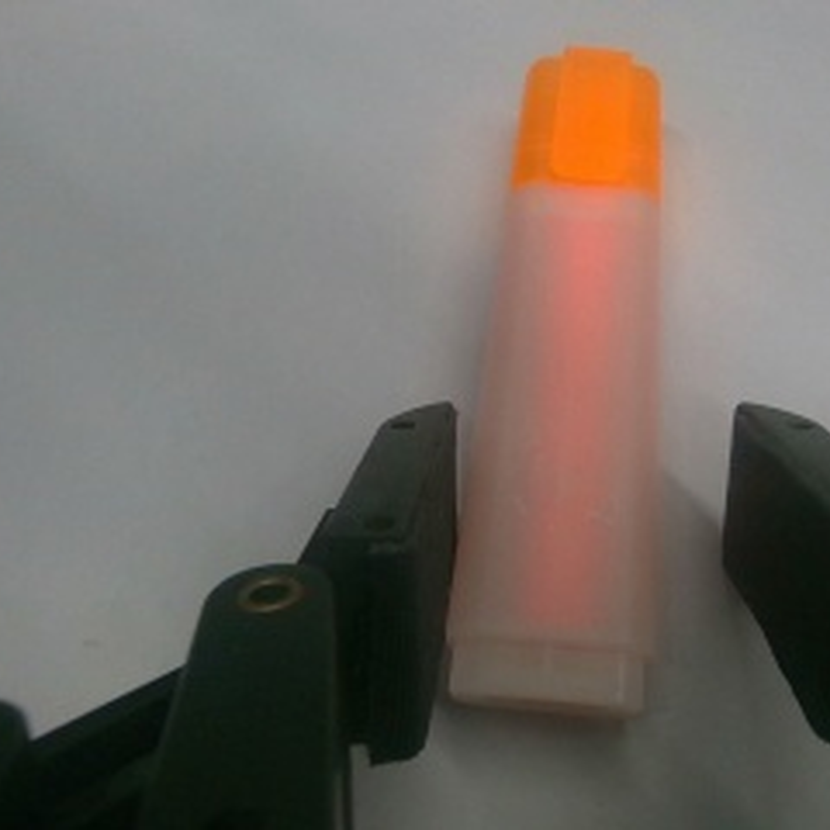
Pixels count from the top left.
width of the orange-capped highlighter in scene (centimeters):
2.5
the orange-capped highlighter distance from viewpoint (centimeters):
9.8
